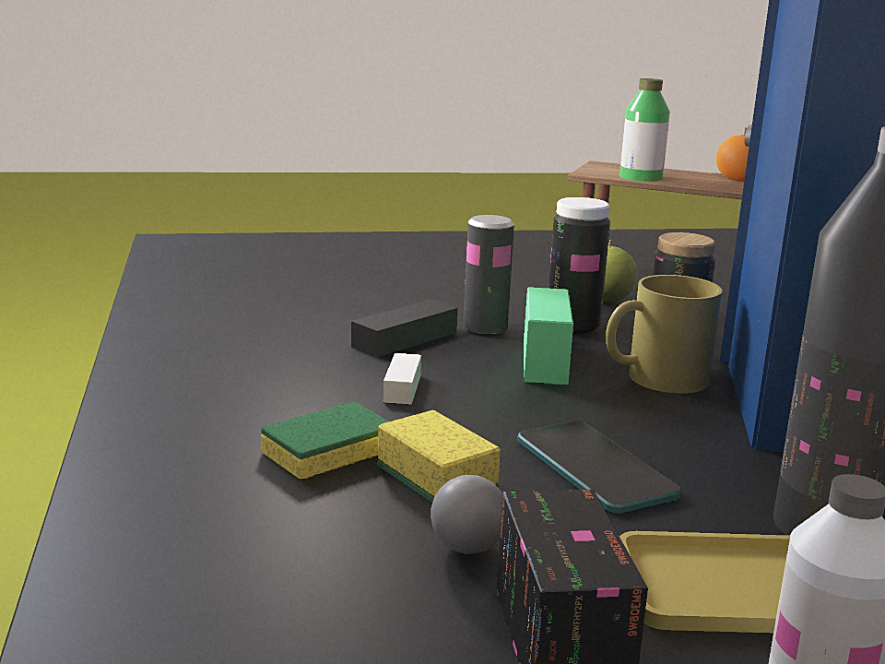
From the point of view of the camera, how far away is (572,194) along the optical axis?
16.640ft

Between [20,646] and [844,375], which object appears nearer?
[20,646]

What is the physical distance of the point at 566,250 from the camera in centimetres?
120.0

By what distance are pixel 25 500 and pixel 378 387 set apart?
4.206 ft

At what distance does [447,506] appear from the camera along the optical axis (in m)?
0.738

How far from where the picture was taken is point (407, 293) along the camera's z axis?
135.7 centimetres

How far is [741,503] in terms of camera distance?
2.789ft

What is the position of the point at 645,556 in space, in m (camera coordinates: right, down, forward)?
(0.149, 0.165, 0.762)

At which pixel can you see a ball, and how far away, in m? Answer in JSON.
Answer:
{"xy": [467, 514], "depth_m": 0.731}

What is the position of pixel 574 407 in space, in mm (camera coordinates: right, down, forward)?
(131, 74, 1025)

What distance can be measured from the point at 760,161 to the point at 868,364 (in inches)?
14.93

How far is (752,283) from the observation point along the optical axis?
1.032 m

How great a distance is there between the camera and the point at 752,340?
1.000 metres

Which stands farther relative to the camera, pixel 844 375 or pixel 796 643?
pixel 844 375

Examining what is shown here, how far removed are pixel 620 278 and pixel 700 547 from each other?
587 mm

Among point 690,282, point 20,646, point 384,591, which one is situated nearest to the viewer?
point 20,646

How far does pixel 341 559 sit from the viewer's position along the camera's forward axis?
2.453 feet

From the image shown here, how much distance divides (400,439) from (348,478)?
0.057 m
